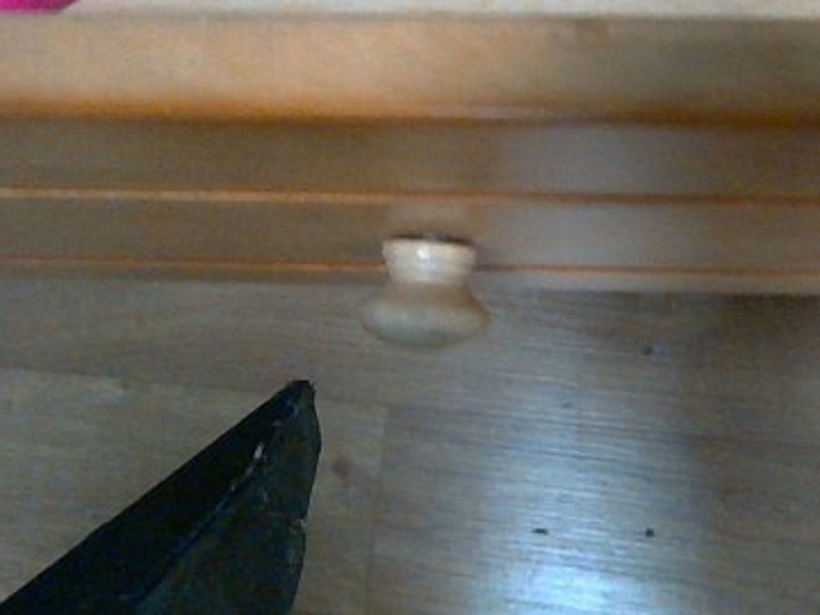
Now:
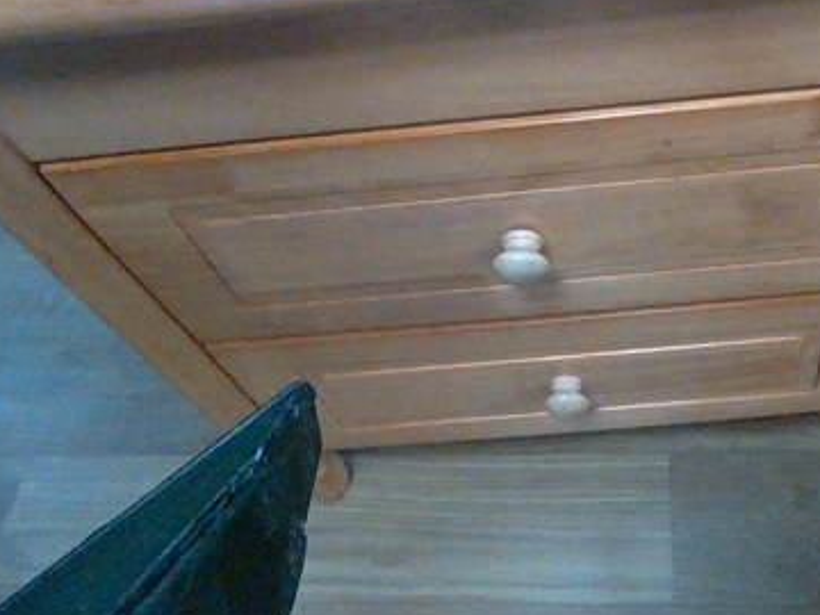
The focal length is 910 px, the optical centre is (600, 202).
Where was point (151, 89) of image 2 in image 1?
out of view
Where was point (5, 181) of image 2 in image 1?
out of view
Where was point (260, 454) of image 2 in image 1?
on the gripper
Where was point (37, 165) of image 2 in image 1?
out of view
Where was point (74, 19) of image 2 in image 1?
out of view
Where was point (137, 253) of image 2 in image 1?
out of view
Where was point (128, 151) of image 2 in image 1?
out of view
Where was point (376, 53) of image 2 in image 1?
out of view
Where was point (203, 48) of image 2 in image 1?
out of view
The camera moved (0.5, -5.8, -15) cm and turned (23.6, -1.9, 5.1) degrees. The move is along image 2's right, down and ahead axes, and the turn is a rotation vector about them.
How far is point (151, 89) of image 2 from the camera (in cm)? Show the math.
Same point in image 1: out of view, so can't triangulate
Depth ≈ 33.2 cm
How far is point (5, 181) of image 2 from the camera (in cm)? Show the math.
Same point in image 1: out of view, so can't triangulate
Depth ≈ 36.9 cm
